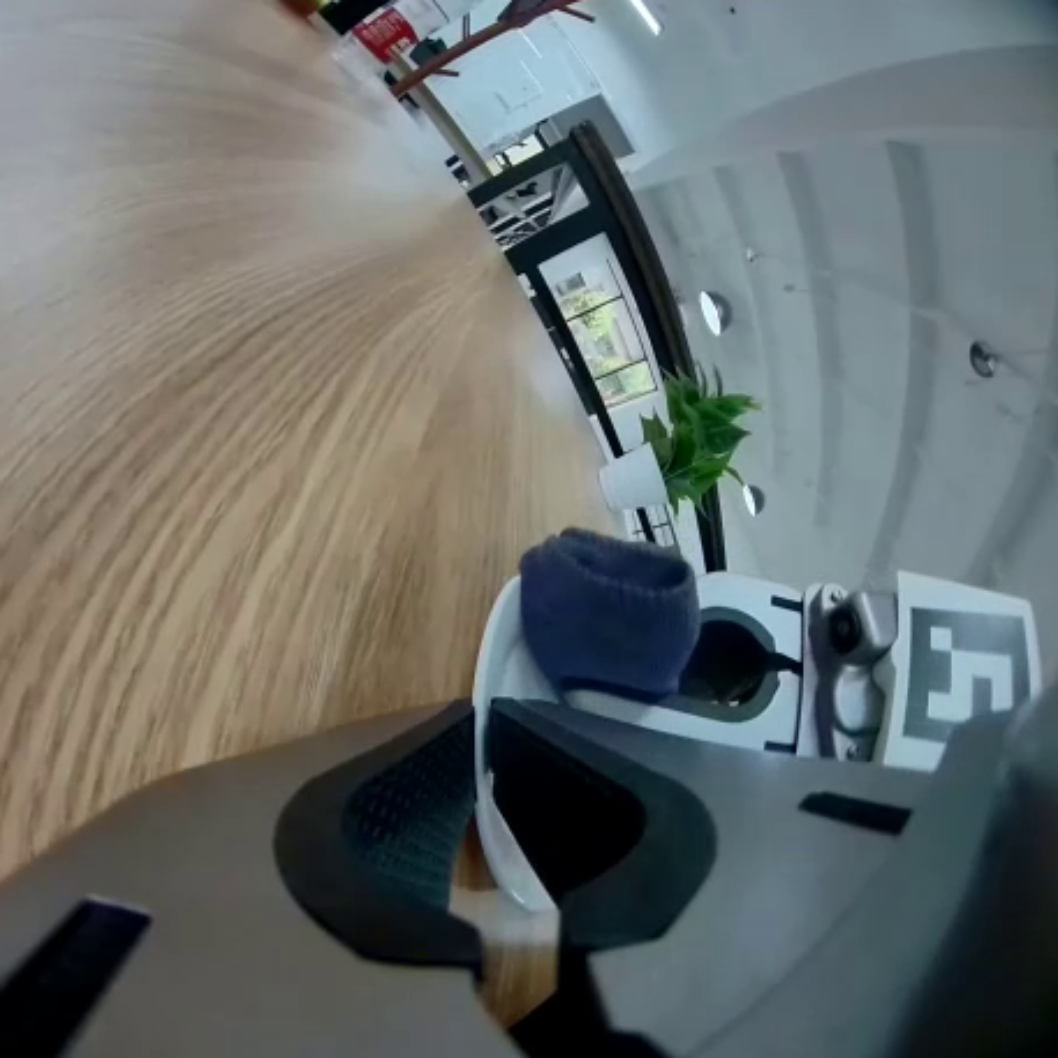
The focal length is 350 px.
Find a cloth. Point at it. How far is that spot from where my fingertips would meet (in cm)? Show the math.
Where the fingertips would meet: at (506, 695), depth: about 11.0 cm
Cloth: at (610, 612), depth: about 11.3 cm
Forward = object depth - fingertip depth = 11.3 - 11.0 = 0.3 cm
Right of the fingertips: about 3.5 cm
Down from the fingertips: about -2.7 cm
Total distance = sqrt(forward^2 + right^2 + down^2) = sqrt(0.3^2 + 3.5^2 + (-2.7)^2) = 4.4 cm
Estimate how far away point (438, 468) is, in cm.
14.4
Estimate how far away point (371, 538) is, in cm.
10.1
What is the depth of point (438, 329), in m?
0.183
